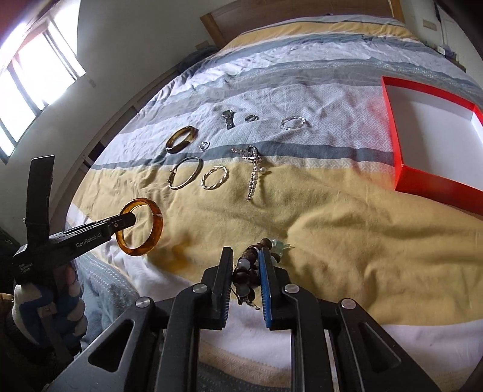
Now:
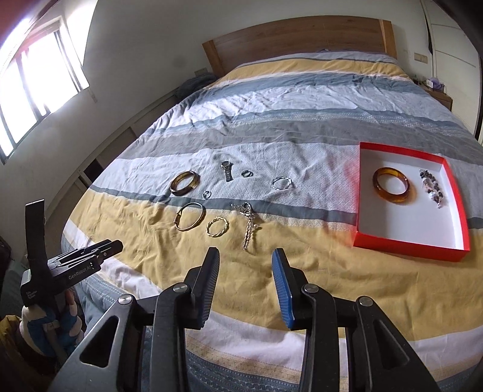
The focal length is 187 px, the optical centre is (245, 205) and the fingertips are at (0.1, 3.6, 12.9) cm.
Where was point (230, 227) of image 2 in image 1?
[230, 176]
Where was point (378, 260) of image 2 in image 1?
[432, 210]
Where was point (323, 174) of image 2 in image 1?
[343, 112]
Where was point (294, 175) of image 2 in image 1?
[308, 114]
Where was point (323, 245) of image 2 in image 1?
[356, 189]
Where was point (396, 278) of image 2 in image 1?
[453, 238]
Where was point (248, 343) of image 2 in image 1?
[254, 335]
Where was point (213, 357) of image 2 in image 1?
[204, 355]
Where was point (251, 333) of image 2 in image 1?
[257, 321]
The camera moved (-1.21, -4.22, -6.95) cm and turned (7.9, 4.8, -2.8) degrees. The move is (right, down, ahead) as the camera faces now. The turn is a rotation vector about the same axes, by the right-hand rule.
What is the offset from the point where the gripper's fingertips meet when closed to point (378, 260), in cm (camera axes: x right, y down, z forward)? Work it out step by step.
Match in image 1: (432, 210)
Lens distortion: too large to triangulate
Depth ≈ 18.6 cm
Right of the camera ≈ 16.9 cm
Down from the camera ≈ 7.0 cm
From the fingertips = (right, down, depth) - fingertips = (16.9, 7.0, 18.6) - (0.1, 3.6, 12.9) = (16.8, 3.4, 5.7) cm
Between the fingers? no
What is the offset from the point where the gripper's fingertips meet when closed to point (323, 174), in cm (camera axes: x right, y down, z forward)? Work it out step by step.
Match in image 1: (343, 112)
Lens distortion: too large to triangulate
Depth ≈ 32.3 cm
Right of the camera ≈ 14.4 cm
Down from the camera ≈ -5.7 cm
From the fingertips = (right, down, depth) - fingertips = (14.4, -5.7, 32.3) - (0.1, 3.6, 12.9) = (14.3, -9.3, 19.4) cm
Between the fingers? no
